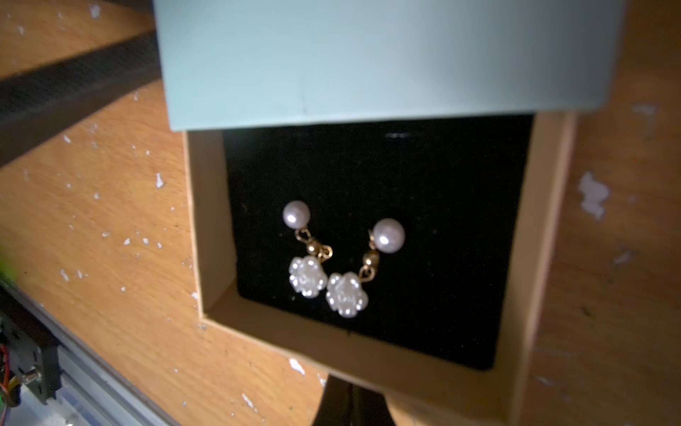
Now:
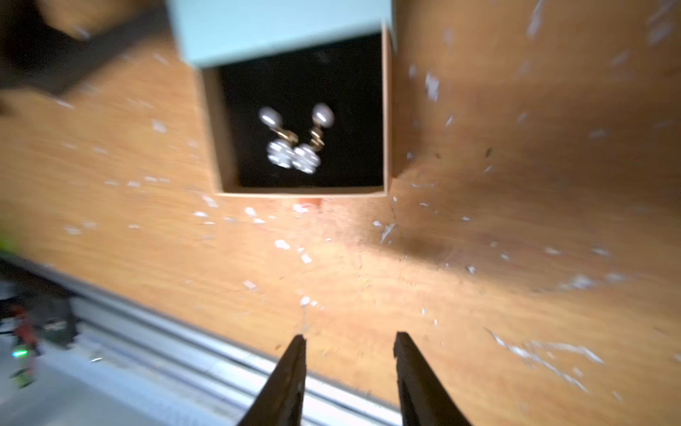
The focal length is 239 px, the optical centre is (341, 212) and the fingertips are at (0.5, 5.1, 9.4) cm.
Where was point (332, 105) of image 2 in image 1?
[408, 220]
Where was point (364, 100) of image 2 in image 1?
[471, 220]
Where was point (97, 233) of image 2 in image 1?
[88, 285]
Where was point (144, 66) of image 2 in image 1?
[153, 110]
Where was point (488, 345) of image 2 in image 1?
out of view
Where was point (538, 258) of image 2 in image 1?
out of view
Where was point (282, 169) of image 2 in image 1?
[306, 293]
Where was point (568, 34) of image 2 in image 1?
out of view
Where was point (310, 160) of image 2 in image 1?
[353, 298]
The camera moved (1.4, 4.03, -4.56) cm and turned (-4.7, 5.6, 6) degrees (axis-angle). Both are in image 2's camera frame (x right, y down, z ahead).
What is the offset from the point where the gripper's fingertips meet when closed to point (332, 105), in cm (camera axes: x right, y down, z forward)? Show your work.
Match in image 1: (408, 220)
Lens distortion: small, but non-square pixels can throw off triangulation
Depth by eye ≈ 10.9 cm
Right of the camera ≈ -0.4 cm
Down from the camera ≈ -4.5 cm
From the fingertips = (right, down, depth) - fingertips = (-0.4, -4.5, 10.9) - (0.5, 5.1, 9.4) = (-0.9, -9.6, 1.5) cm
Between the fingers? no
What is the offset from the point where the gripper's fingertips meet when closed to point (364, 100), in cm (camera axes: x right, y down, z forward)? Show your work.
Match in image 1: (471, 220)
Lens distortion: small, but non-square pixels can throw off triangulation
Depth by eye ≈ 10.5 cm
Right of the camera ≈ 1.0 cm
Down from the camera ≈ -4.5 cm
From the fingertips = (right, down, depth) - fingertips = (1.0, -4.5, 10.5) - (0.5, 5.1, 9.4) = (0.5, -9.6, 1.1) cm
Between the fingers? no
